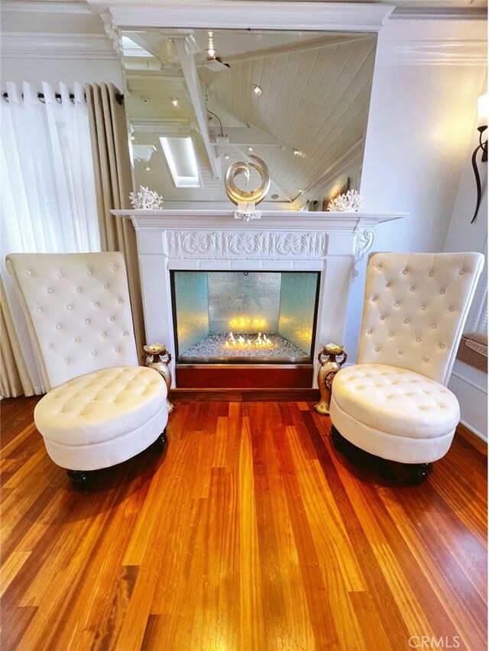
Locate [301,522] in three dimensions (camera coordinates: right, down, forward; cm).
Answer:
(25, 88, 112)

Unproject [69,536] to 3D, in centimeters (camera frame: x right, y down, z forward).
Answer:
(-75, 90, 107)

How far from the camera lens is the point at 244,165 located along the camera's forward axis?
5.65 feet

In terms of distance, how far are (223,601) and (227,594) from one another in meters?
0.02

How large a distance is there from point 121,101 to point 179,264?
118 centimetres

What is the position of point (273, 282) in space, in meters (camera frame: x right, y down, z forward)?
(0.25, -0.37, 2.15)

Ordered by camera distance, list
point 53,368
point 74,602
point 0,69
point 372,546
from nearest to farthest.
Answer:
point 74,602 → point 372,546 → point 53,368 → point 0,69

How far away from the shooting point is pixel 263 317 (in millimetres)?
2307

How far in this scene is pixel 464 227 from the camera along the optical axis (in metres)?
1.92

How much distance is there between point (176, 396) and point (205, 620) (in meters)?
1.33

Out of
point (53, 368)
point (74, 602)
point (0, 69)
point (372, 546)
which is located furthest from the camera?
point (0, 69)

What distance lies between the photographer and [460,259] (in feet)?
4.60

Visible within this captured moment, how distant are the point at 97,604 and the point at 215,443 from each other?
0.81 m

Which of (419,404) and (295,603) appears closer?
(295,603)

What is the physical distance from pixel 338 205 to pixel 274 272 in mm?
629

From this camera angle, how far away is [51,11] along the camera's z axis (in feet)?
5.09

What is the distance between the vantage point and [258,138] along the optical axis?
69.7 inches

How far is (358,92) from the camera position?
1728 millimetres

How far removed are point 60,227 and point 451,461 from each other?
3071mm

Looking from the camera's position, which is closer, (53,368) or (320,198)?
(53,368)

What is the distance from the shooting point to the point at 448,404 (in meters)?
1.23

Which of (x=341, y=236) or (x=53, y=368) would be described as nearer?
(x=53, y=368)

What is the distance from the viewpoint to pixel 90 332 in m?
1.56
